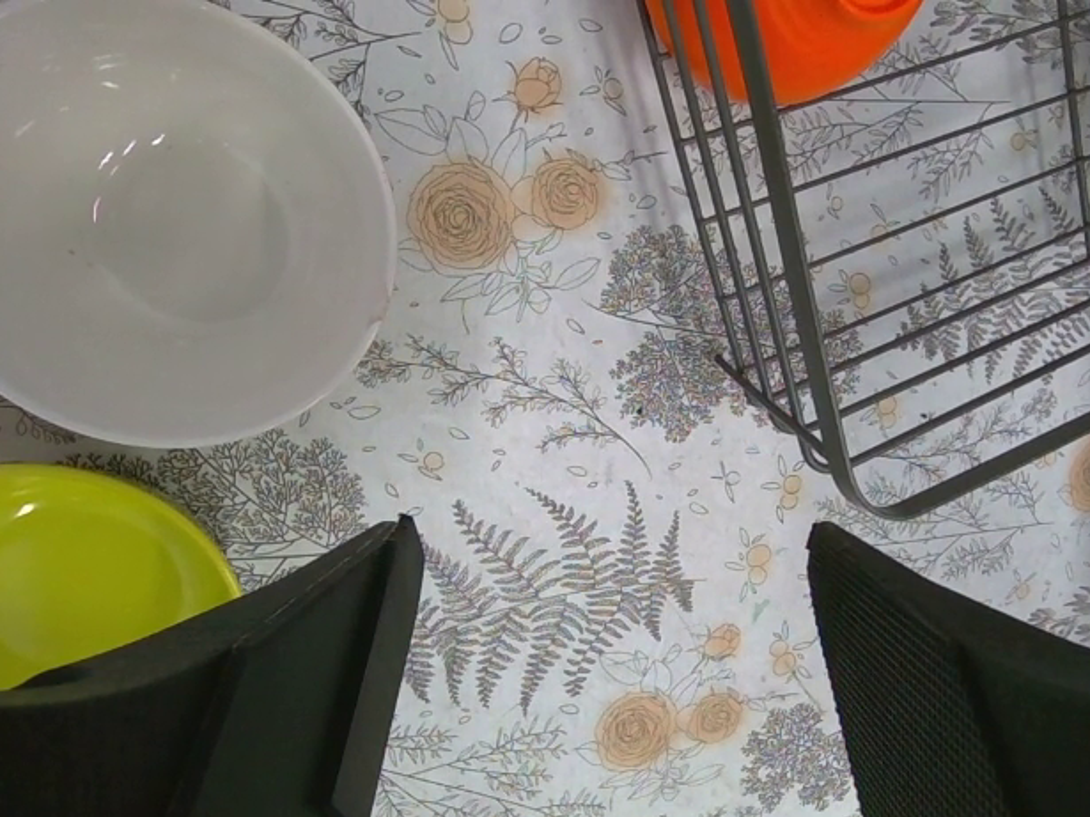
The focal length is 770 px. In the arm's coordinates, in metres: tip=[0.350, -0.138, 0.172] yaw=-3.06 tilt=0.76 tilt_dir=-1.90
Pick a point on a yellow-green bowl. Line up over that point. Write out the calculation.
Yellow-green bowl: pixel (27, 568)
Spot straight below the gripper: (467, 410)
Gap right in the picture ≈ -0.148 m
Gap up in the picture ≈ -0.043 m
Picture right, in the arm's axes = (cos(yaw), sin(yaw)) = (cos(-3.06), sin(-3.06)) = (-0.997, -0.082)
Picture up, in the arm's axes = (-sin(yaw), cos(yaw)) = (0.082, -0.997)
Move = gap right × picture right + gap up × picture up = -0.148 × (-0.997, -0.082) + (-0.043) × (0.082, -0.997) = (0.144, 0.055) m
New position = tip + move = (0.350, -0.138) + (0.144, 0.055) = (0.494, -0.083) m
Length of the move = √(0.144² + 0.055²) = 0.154 m
Already lined up (within 0.02 m)? 0.154 ≥ 0.02, so no
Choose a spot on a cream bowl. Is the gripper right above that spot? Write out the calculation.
Cream bowl: pixel (132, 213)
Spot straight below the gripper: (467, 410)
Gap right in the picture ≈ -0.108 m
Gap up in the picture ≈ 0.071 m
Picture right, in the arm's axes = (cos(yaw), sin(yaw)) = (cos(-3.06), sin(-3.06)) = (-0.997, -0.082)
Picture up, in the arm's axes = (-sin(yaw), cos(yaw)) = (0.082, -0.997)
Move = gap right × picture right + gap up × picture up = -0.108 × (-0.997, -0.082) + 0.071 × (0.082, -0.997) = (0.113, -0.062) m
New position = tip + move = (0.350, -0.138) + (0.113, -0.062) = (0.463, -0.200) m
Length of the move = √(0.113² + (-0.062)²) = 0.129 m
Lined up (within 0.02 m)? 0.129 ≥ 0.02, so no
